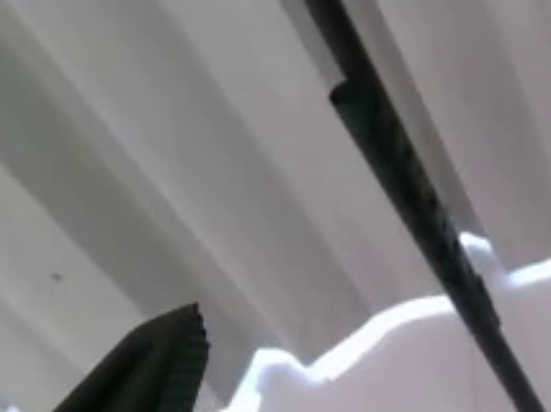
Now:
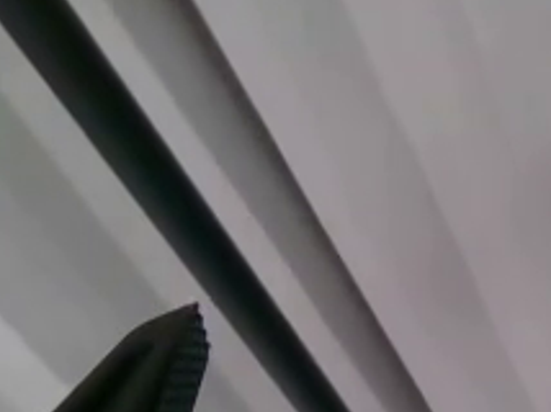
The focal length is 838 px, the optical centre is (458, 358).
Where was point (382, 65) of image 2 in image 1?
out of view
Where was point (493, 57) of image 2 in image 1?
out of view
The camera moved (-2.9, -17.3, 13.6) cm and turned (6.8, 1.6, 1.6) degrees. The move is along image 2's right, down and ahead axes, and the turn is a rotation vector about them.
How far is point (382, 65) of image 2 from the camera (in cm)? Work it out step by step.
Same point in image 1: out of view, so can't triangulate
Depth by eye ≈ 74.3 cm
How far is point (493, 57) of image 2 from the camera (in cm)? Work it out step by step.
Same point in image 1: out of view, so can't triangulate
Depth by eye ≈ 74.3 cm
